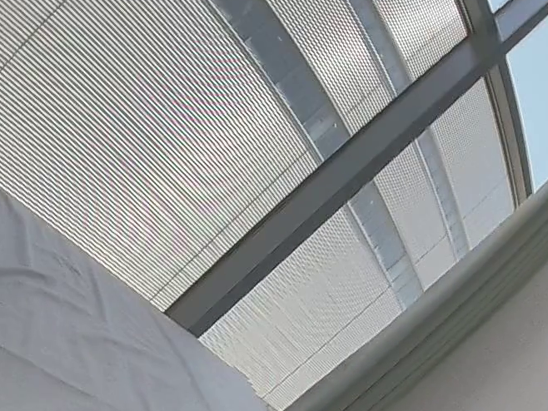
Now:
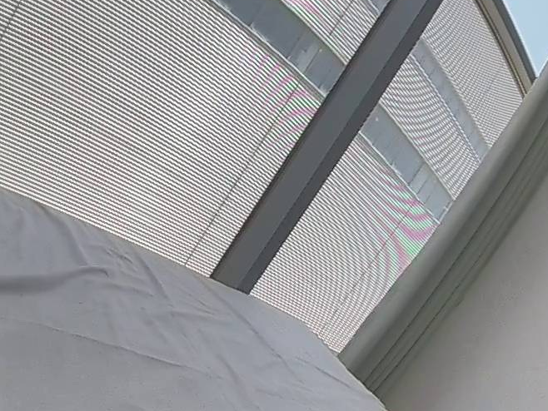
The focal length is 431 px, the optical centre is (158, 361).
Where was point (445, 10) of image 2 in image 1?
[461, 107]
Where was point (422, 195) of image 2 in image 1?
[398, 282]
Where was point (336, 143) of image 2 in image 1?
[320, 209]
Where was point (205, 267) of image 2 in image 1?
[164, 302]
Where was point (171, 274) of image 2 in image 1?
[119, 299]
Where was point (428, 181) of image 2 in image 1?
[406, 271]
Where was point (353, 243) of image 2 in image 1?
[315, 312]
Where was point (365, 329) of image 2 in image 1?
[306, 398]
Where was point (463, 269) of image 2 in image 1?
[418, 363]
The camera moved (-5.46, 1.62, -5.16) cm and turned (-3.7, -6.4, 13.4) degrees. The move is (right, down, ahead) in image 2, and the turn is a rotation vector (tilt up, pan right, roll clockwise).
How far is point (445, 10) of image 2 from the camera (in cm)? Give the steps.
In image 1: (461, 107)
Lens distortion: too large to triangulate
Estimated depth ~ 116.1 cm
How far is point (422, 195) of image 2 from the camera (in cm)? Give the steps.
In image 1: (398, 282)
Lens distortion: too large to triangulate
Estimated depth ~ 161.5 cm
